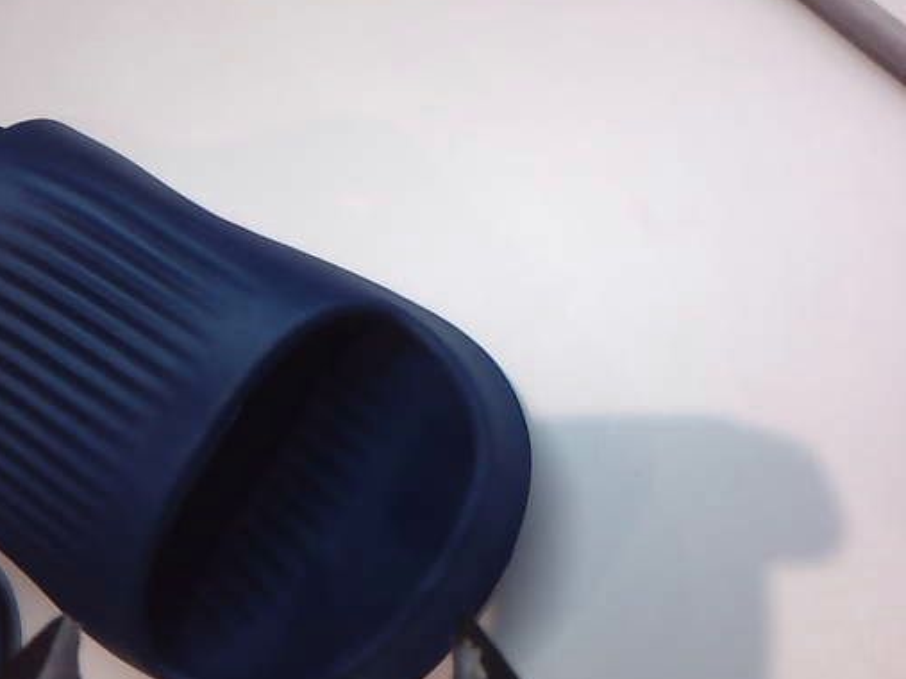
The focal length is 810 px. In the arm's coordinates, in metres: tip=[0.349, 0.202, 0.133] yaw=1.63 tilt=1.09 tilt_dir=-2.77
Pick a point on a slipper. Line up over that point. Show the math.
Slipper: pixel (252, 463)
Spot straight below the gripper: (540, 671)
Offset right in the image ≈ -0.056 m
Offset up in the image ≈ 0.044 m
Image right, in the arm's axes = (cos(yaw), sin(yaw)) = (cos(1.63), sin(1.63)) = (-0.059, 0.998)
Image up, in the arm's axes = (-sin(yaw), cos(yaw)) = (-0.998, -0.059)
Move = offset right * image right + offset up * image up = -0.056 * (-0.059, 0.998) + 0.044 * (-0.998, -0.059) = (-0.041, -0.058) m
Goal = tip + move = (0.349, 0.202) + (-0.041, -0.058) = (0.308, 0.144) m
Length of the move = sqrt((-0.041)^2 + (-0.058)^2) = 0.071 m
Lined up to begin with (within 0.02 m)? 0.071 >= 0.02, so no
